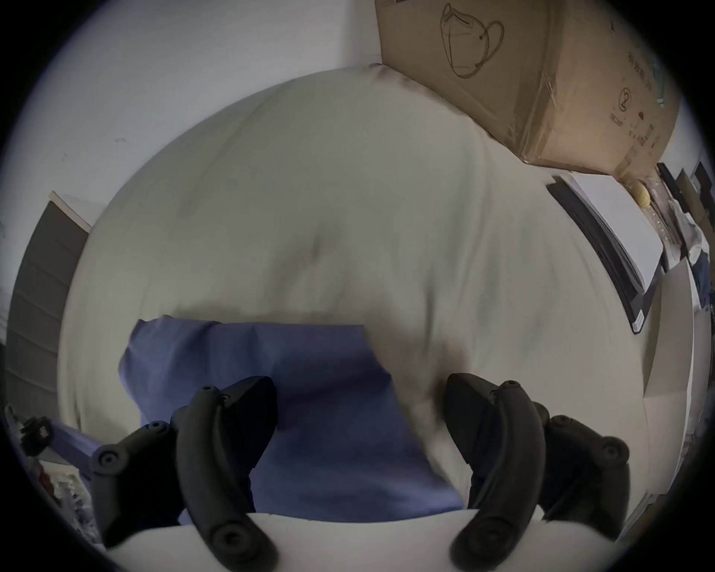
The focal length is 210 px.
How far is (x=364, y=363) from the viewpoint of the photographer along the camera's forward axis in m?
0.091

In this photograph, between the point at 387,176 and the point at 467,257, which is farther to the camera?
the point at 387,176

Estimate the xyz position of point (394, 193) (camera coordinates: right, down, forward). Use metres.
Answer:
(0.026, -0.064, 0.134)

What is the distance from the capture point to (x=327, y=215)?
0.435ft

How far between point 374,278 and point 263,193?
0.394 feet

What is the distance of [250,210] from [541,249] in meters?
0.215

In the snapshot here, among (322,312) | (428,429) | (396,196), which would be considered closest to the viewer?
(428,429)

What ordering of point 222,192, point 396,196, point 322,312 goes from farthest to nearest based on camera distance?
point 222,192 → point 396,196 → point 322,312

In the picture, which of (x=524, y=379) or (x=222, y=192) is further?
(x=222, y=192)

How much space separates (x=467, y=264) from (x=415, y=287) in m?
0.034

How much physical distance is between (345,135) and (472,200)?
0.454 ft

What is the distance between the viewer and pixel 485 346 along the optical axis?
90 millimetres

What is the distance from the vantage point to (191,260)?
13.6 centimetres

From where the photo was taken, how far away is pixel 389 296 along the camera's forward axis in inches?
4.17

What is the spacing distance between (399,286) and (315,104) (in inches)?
12.27

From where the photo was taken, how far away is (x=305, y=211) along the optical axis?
13.7 cm

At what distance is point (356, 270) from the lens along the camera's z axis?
0.114 m

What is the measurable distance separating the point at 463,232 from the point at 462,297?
0.042 metres

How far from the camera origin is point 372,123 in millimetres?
184

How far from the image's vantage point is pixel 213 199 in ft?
0.542

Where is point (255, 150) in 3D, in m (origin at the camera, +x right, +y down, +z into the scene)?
(-0.117, -0.156, 0.193)

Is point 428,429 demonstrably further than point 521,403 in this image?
Yes

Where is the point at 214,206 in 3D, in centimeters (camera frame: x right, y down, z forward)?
(-13.3, -7.4, 15.9)
